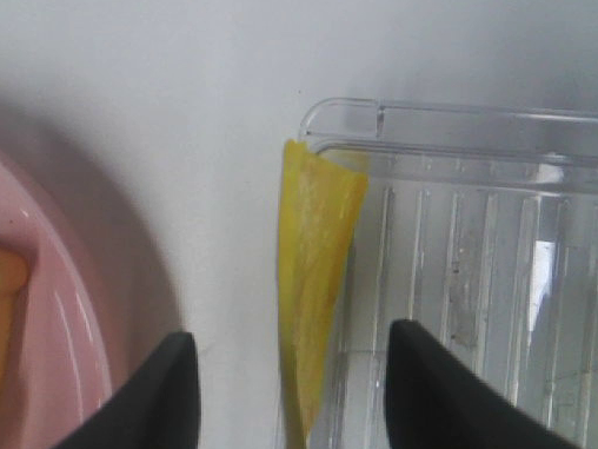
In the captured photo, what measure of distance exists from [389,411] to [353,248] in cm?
8.6

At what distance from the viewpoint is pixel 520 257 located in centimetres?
19.7

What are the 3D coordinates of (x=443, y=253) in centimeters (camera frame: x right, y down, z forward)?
(4.8, 1.0, 19.8)

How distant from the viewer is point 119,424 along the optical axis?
0.082 metres

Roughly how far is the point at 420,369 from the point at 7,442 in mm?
171

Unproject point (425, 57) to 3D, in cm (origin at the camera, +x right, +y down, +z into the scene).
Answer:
(4.2, -5.5, 19.5)

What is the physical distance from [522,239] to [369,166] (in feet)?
0.182

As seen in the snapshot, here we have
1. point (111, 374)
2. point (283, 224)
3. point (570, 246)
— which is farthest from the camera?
point (570, 246)

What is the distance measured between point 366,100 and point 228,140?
0.159 feet

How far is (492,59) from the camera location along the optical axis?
19.4 cm

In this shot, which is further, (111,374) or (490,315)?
(490,315)

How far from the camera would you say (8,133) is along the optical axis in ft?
0.674

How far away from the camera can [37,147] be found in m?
0.205

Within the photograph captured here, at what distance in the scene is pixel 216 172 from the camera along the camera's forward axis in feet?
0.660

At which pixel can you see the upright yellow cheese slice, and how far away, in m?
[317,250], 0.153 m

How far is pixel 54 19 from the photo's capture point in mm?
201

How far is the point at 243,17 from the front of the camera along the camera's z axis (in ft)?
0.650

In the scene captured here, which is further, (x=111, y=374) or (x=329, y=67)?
(x=329, y=67)
